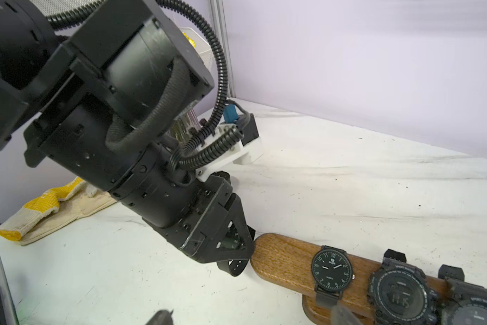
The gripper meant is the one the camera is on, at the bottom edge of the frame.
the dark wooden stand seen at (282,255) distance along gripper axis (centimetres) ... 14
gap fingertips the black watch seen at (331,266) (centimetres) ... 17
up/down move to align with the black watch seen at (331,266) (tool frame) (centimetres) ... 9 down
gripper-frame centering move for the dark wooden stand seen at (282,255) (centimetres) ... 4 to the right, then 9 down
